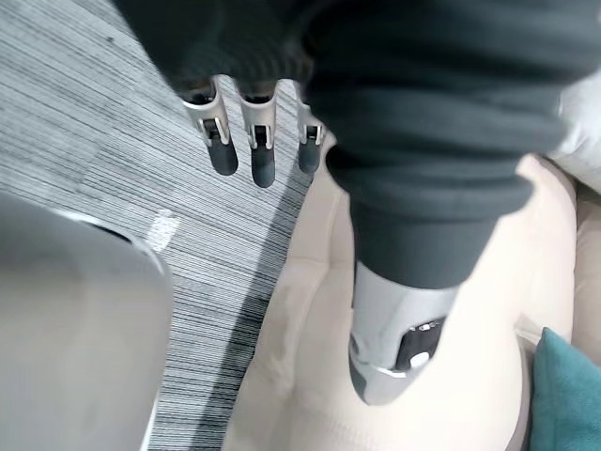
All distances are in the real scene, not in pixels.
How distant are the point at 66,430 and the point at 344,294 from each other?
0.329 m

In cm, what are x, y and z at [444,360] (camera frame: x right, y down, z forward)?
(16.4, 15.3, 34.5)

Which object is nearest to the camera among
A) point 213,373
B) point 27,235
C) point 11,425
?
point 11,425

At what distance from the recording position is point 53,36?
459 mm

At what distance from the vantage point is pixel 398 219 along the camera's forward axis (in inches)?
2.42

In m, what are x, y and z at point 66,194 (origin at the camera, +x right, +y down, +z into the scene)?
(-0.390, -0.062, 0.458)

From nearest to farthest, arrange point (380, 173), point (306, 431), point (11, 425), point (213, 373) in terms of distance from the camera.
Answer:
point (380, 173), point (11, 425), point (306, 431), point (213, 373)

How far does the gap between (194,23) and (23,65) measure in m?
0.603

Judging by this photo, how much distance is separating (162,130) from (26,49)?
218mm

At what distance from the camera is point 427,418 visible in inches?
12.70

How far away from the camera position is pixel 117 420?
0.120 meters

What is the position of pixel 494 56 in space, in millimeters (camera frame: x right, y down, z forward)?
(28, -26, 43)

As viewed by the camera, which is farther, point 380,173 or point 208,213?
point 208,213

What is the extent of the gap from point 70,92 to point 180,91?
528 mm

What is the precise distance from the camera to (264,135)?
0.155 m

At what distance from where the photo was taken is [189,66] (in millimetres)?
78

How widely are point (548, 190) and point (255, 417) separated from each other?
68.5 centimetres

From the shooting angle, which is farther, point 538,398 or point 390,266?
point 538,398

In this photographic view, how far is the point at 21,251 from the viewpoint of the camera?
4.55 inches

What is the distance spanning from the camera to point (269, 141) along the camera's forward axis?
15.9 centimetres

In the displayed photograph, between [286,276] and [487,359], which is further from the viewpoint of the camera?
[286,276]

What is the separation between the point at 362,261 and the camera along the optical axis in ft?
0.247

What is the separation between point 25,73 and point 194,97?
54.3 cm
